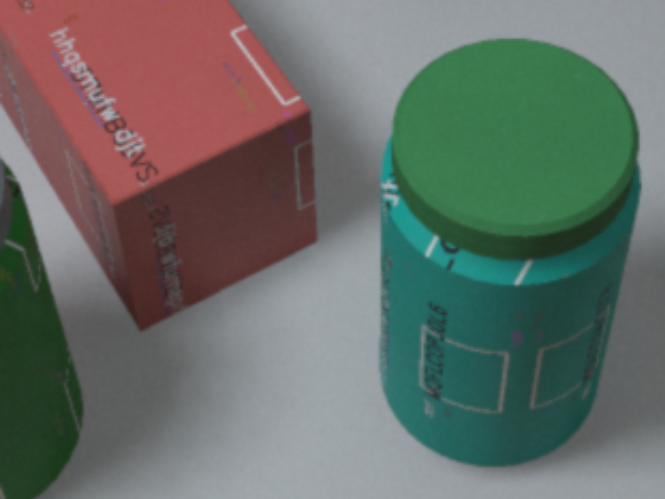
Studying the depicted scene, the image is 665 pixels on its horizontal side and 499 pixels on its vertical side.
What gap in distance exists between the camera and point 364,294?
0.552m

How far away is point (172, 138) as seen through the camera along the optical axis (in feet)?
1.632

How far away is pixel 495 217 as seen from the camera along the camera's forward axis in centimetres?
41.2

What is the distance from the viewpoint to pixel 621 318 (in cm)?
54.6

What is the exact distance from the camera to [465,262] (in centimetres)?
42.6

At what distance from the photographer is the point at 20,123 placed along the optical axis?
57.5 cm

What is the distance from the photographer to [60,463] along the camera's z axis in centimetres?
51.0

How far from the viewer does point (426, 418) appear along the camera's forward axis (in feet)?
1.642
